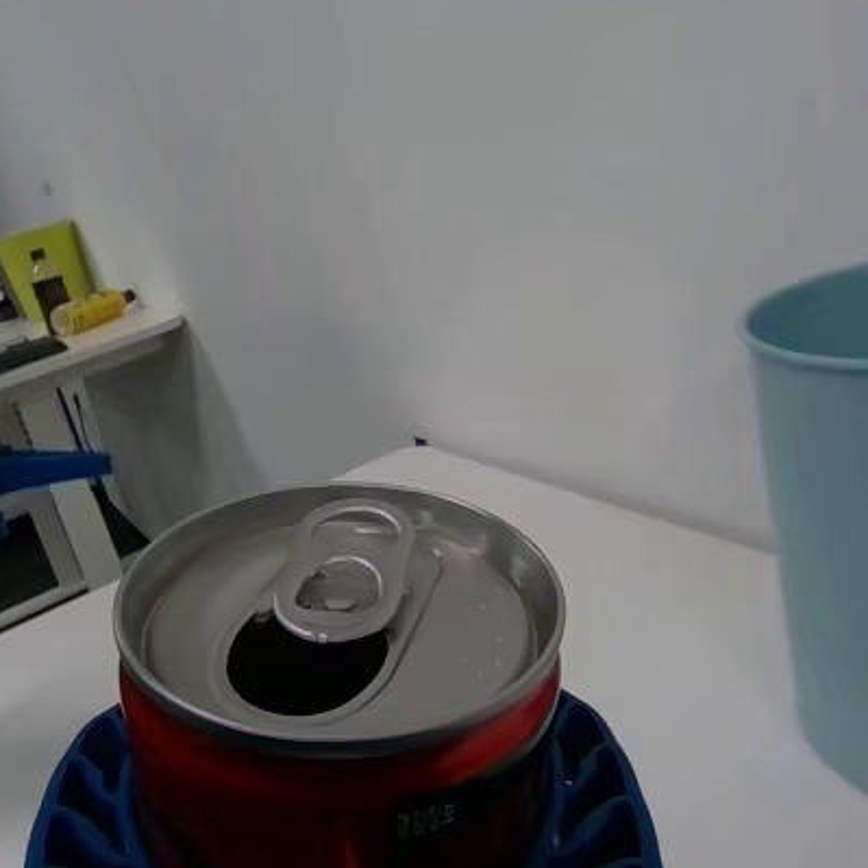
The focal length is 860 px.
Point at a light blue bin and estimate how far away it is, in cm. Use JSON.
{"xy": [808, 357], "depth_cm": 33.7}
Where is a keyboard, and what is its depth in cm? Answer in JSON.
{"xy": [25, 351], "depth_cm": 155.8}
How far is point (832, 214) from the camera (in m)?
0.491
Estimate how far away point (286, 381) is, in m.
1.309
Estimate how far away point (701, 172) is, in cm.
55.6
